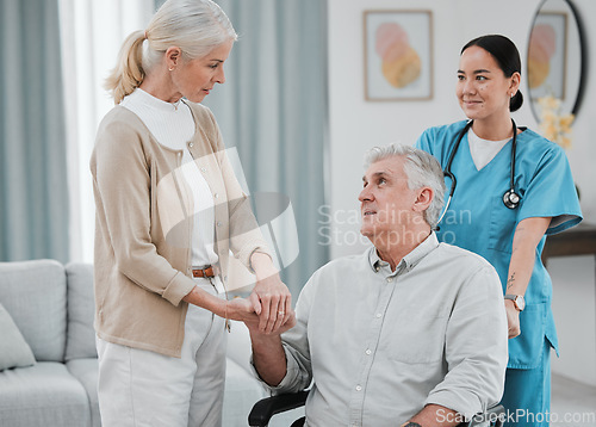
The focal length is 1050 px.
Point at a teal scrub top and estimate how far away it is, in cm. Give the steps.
Location: (500, 221)
Endpoints: (464, 121), (538, 364)
Apparent span = √((538 − 464)² + (364 − 121)²) = 254 px
True span ≈ 64.6 cm
Distance = focal length × true span ÷ apparent span = 1050 × 64.6 ÷ 254 = 267.0 cm
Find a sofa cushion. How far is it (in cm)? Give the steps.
Location: (80, 311)
Endpoints: (80, 262), (81, 357)
Apparent span = √((81 − 80)² + (357 − 262)²) = 95 px
True span ≈ 35.6 cm
Distance = focal length × true span ÷ apparent span = 1050 × 35.6 ÷ 95 = 393.5 cm
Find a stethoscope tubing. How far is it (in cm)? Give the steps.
Location: (448, 173)
Endpoints: (444, 171), (514, 172)
Apparent span = √((514 − 444)² + (172 − 171)²) = 70 px
True span ≈ 17.8 cm
Distance = focal length × true span ÷ apparent span = 1050 × 17.8 ÷ 70 = 267.0 cm
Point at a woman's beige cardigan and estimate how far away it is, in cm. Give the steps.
Location: (157, 227)
Endpoints: (143, 348), (188, 103)
Apparent span = √((188 − 143)² + (348 − 103)²) = 249 px
True span ≈ 55.2 cm
Distance = focal length × true span ÷ apparent span = 1050 × 55.2 ÷ 249 = 232.8 cm
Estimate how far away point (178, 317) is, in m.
2.361
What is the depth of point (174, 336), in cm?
234.7
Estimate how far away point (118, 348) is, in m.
2.331
